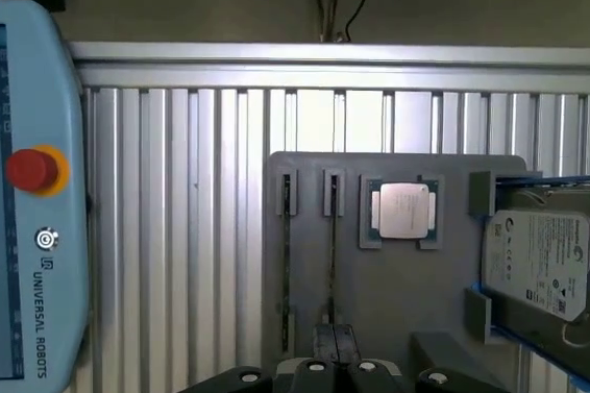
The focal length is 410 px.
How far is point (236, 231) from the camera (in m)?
0.341
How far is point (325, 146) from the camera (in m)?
0.336
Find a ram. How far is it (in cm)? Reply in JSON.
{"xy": [333, 260], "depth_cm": 32.7}
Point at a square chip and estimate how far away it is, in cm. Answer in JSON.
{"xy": [402, 212], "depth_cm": 31.6}
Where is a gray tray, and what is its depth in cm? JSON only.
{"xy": [407, 301], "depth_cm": 33.1}
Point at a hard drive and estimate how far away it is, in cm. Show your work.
Pixel: (558, 270)
Opposite edges: (558, 187), (558, 363)
Size in pixels = 363 - 187 = 176 px
Actual size: about 10.1 cm
Depth = focal length * actual size / size in pixels = 410 * 10.1 / 176 = 23.5 cm
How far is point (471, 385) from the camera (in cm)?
9.8
